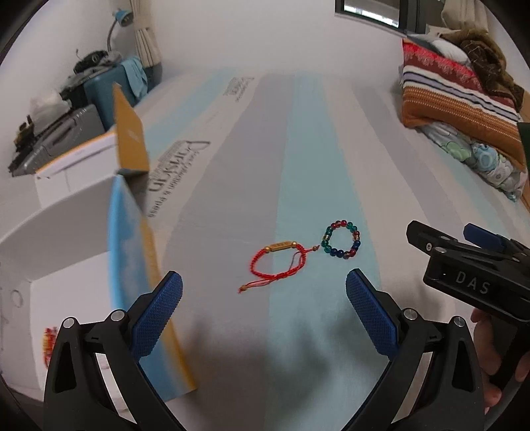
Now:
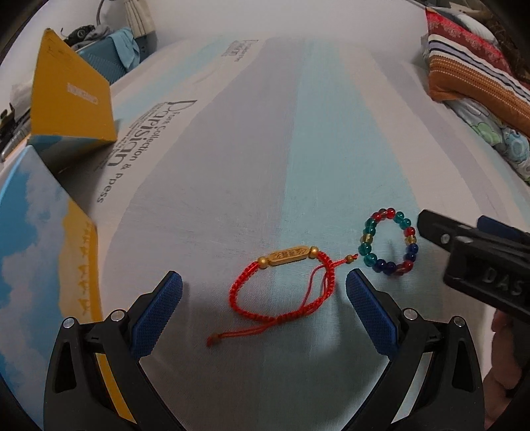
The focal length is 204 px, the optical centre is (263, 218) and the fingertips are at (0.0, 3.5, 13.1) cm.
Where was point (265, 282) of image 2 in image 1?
[268, 260]
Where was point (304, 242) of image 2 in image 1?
[289, 239]
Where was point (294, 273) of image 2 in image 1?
[284, 255]
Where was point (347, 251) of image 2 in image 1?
[314, 244]
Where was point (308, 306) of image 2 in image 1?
[292, 270]
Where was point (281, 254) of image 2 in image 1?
[276, 245]
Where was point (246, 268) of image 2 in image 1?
[258, 252]
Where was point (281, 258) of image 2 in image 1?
[277, 247]
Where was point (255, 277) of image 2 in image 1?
[263, 257]
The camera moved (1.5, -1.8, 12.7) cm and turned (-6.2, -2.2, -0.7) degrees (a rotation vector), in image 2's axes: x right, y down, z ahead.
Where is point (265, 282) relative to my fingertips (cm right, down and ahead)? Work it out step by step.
Same point in image 1: (268, 260)
Lens distortion: small
Without the rotation = (268, 260) rotated by (6.2, 2.2, 0.7) degrees = (275, 238)
Shift in y = 238 - 282 = -44 px
Pixels from centre = 238 - 218 = 20 px
Depth = (focal length * move down - pixels from centre * move ahead) / shift = (204 * (-1.8) - 20 * 12.7) / (-44) = (-367.2 - 254) / (-44) = -621.2 / (-44) = 14.1 cm
Right of the camera: about 0.1 cm
Down from the camera: about 4.6 cm
From the fingertips = (right, down, depth) - fingertips = (0.1, 4.6, 14.1) - (0.0, 3.5, 13.1) = (0.1, 1.1, 1.0) cm
If I closed now, would that point be between the fingertips? maybe
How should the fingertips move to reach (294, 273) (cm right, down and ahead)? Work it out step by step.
Same point in image 1: (284, 255)
Lens distortion: small
Without the rotation = (284, 255) rotated by (6.2, 2.2, 0.7) degrees = (291, 233)
Shift in y = 233 - 273 = -40 px
Pixels from centre = 233 - 218 = 15 px
Depth = (focal length * move down - pixels from centre * move ahead) / shift = (204 * (-1.8) - 15 * 12.7) / (-40) = (-367.2 - 190.5) / (-40) = -557.7 / (-40) = 13.9 cm
Right of the camera: about 2.2 cm
Down from the camera: about 3.9 cm
From the fingertips = (right, down, depth) - fingertips = (2.2, 3.9, 13.9) - (0.0, 3.5, 13.1) = (2.2, 0.4, 0.8) cm
If I closed now, would that point be between the fingertips? maybe
